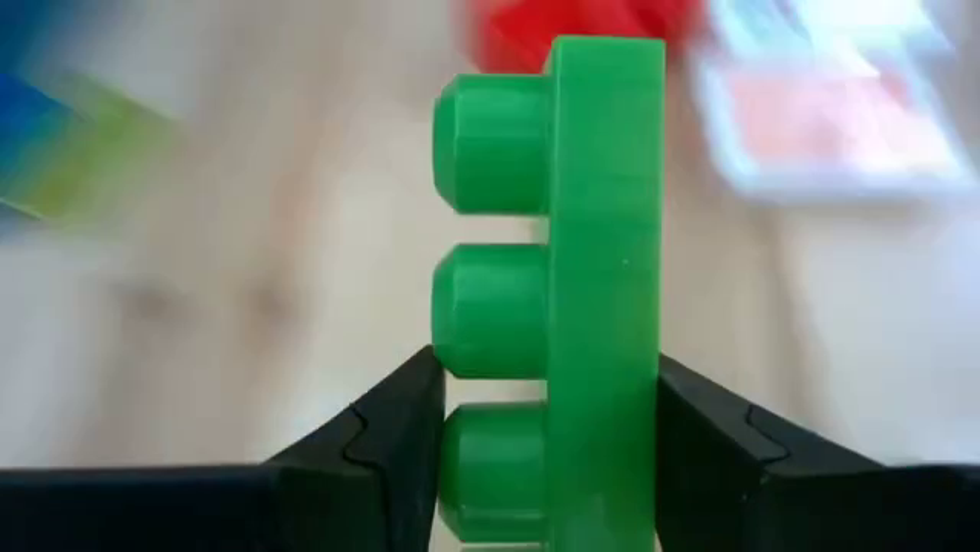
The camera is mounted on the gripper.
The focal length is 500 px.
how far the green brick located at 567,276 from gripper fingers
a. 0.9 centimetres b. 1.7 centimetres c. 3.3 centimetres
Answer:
c. 3.3 centimetres
